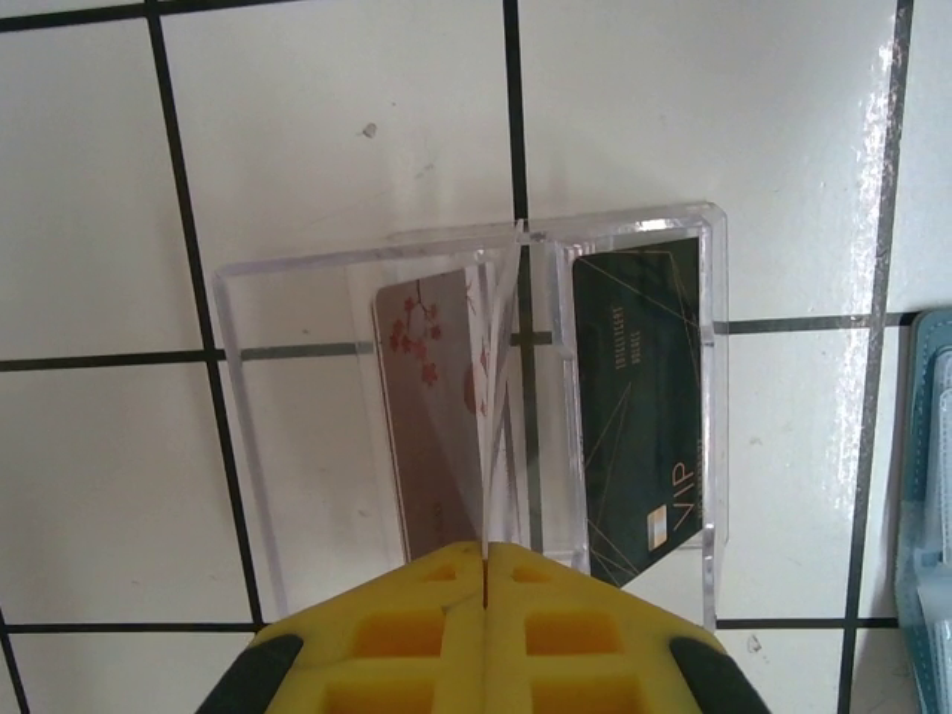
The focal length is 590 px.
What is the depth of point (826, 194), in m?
0.16
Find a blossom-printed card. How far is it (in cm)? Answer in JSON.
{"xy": [418, 372], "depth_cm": 12.5}
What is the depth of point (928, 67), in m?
0.15
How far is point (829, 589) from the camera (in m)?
0.19
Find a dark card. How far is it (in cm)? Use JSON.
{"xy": [635, 296], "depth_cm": 14.0}
